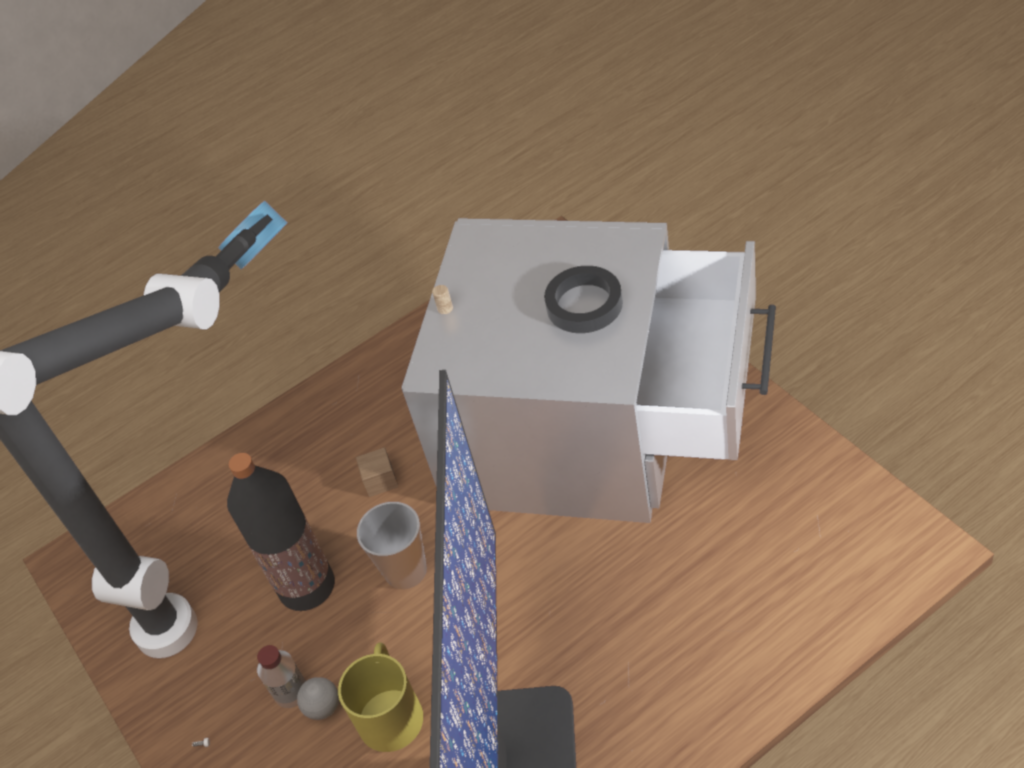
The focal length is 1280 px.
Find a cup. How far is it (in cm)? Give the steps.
Location: (390, 537)
Opposite edges: (384, 503), (398, 588)
Size in pixels = √((398 − 384)² + (588 − 503)²) = 86 px
Real size ≈ 12.6 cm
Distance = focal length × real size / size in pixels = 1280 × 12.6 / 86 = 187.5 cm
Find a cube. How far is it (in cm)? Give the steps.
Location: (377, 472)
Opposite edges: (370, 452), (383, 491)
Size in pixels = √((383 − 370)² + (491 − 452)²) = 41 px
Real size ≈ 6.3 cm
Distance = focal length × real size / size in pixels = 1280 × 6.3 / 41 = 196.7 cm
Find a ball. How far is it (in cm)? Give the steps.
Location: (318, 698)
Opposite edges: (318, 677), (318, 719)
Size in pixels = 719 − 677 = 42 px
Real size ≈ 5.5 cm
Distance = focal length × real size / size in pixels = 1280 × 5.5 / 42 = 167.6 cm
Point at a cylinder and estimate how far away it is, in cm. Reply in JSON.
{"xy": [442, 299], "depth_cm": 180.7}
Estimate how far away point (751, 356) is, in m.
3.102
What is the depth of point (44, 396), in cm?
339.7
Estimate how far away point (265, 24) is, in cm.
437.3
